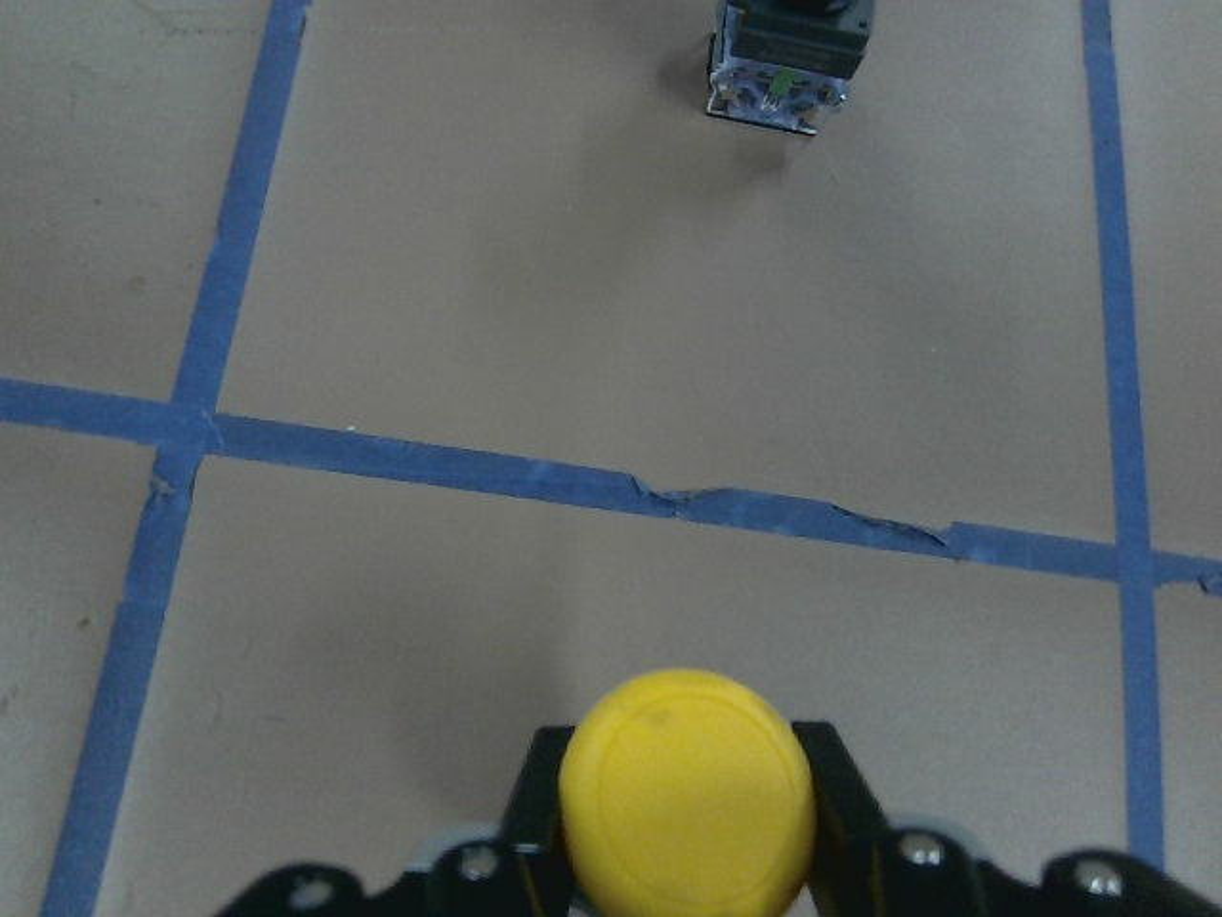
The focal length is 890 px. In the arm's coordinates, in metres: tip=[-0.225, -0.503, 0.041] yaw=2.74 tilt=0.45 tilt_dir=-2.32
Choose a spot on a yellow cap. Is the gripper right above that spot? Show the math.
Yellow cap: at (684, 774)
Going straight down, the gripper lands at: (680, 778)
Offset right in the image ≈ -0.005 m
Offset up in the image ≈ 0.001 m
Image right, in the arm's axes = (cos(yaw), sin(yaw)) = (cos(2.74), sin(2.74)) = (-0.920, 0.391)
Image up, in the arm's axes = (-sin(yaw), cos(yaw)) = (-0.391, -0.920)
Move = offset right · image right + offset up · image up = -0.005 · (-0.920, 0.391) + 0.001 · (-0.391, -0.920) = (0.004, -0.003) m
Target = tip + move = (-0.225, -0.503) + (0.004, -0.003) = (-0.221, -0.506) m
Length of the move = √(0.004² + (-0.003)²) = 0.005 m
Lined up (within 0.02 m)? 0.005 < 0.02, so yes
